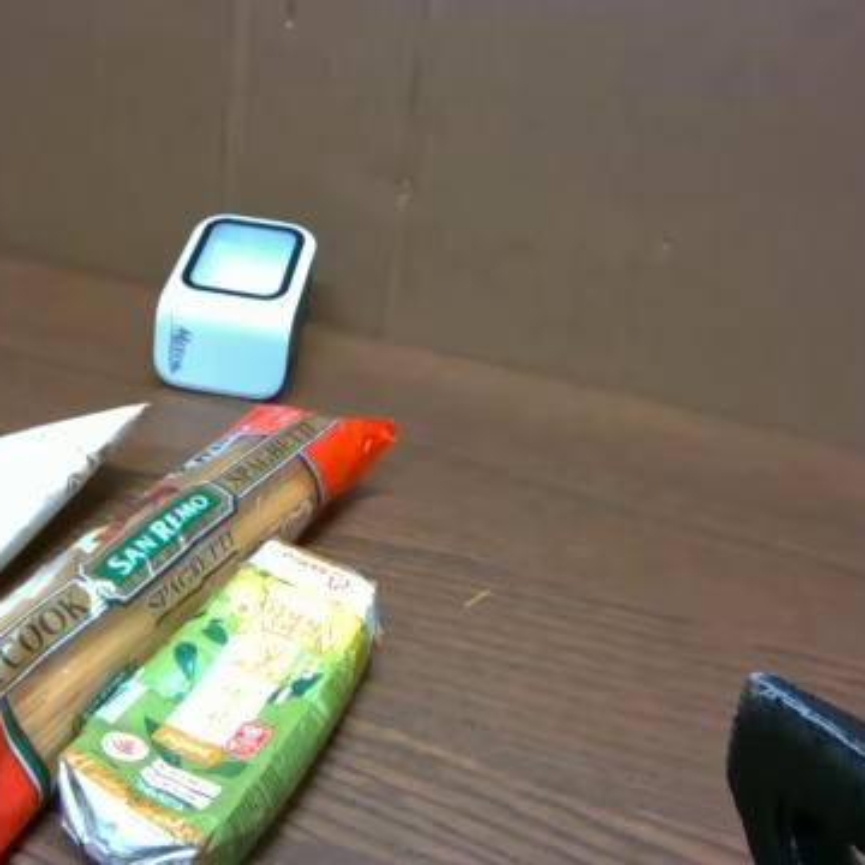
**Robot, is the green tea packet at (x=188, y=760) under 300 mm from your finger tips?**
Yes

